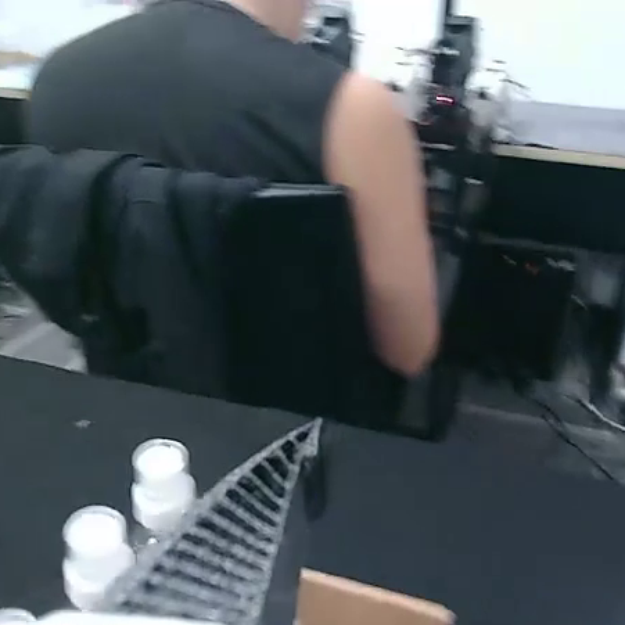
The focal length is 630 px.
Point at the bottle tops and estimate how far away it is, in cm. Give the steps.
Pixel: (161, 478)
Opposite edges: (132, 487), (196, 487)
Size in the image = 196 − 132 = 64 px
Physical size ≈ 2.6 cm
Distance = focal length × physical size / size in the image = 630 × 2.6 / 64 = 25.6 cm
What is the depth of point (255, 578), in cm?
9.0
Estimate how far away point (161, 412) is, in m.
0.473
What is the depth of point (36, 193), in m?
0.574
